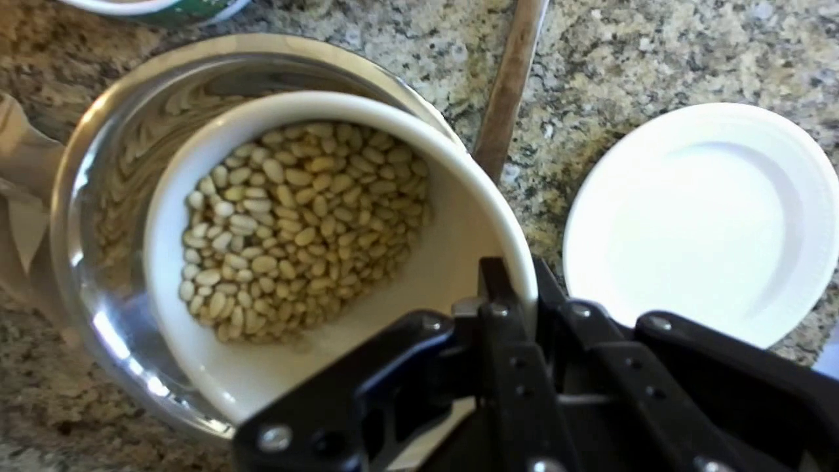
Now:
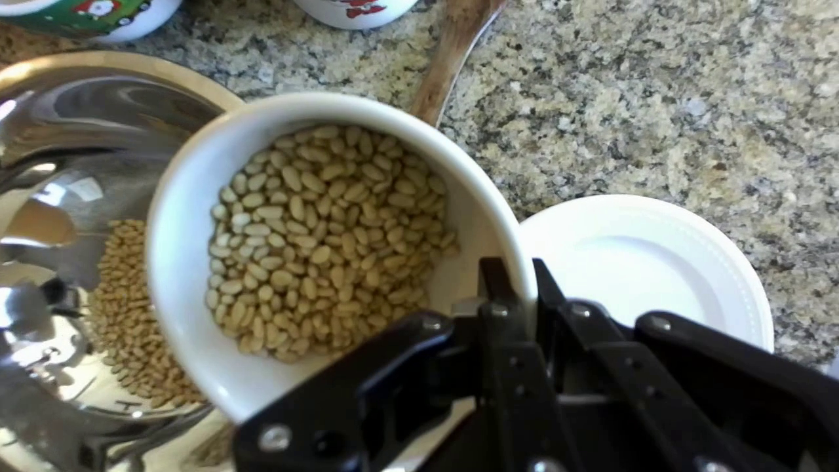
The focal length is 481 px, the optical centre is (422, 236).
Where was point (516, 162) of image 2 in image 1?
[603, 88]
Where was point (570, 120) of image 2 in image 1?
[650, 40]
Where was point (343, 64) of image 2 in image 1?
[428, 15]
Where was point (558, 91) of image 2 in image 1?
[637, 13]
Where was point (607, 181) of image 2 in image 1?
[687, 93]
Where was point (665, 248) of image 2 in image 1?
[743, 147]
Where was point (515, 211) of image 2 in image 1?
[605, 134]
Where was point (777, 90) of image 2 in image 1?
out of view
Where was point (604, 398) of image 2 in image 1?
on the gripper
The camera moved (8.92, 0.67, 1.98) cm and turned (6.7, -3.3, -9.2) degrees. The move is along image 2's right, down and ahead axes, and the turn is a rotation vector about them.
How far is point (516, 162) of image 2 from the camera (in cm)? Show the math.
Same point in image 1: (603, 88)
Lens distortion: small
With the camera's turn undone = (603, 88) rotated by (-6.7, 3.3, 9.2) degrees = (647, 177)
Parallax in x = 647 - 516 = 131 px
Pixels from centre = 647 - 422 = 225 px
Depth = (focal length * move right - pixels from centre * move ahead) / parallax = (481 * 8.92 - 225 * 1.98) / 131 = (4290.52 - 445.5) / 131 = 3845.02 / 131 = 29.4 cm
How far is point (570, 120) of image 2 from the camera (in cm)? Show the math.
Same point in image 1: (650, 40)
Lens distortion: small
With the camera's turn undone = (650, 40) rotated by (-6.7, 3.3, 9.2) degrees = (700, 138)
Parallax in x = 700 - 570 = 130 px
Pixels from centre = 700 - 422 = 278 px
Depth = (focal length * move right - pixels from centre * move ahead) / parallax = (481 * 8.92 - 278 * 1.98) / 130 = (4290.52 - 550.44) / 130 = 3740.08 / 130 = 28.8 cm
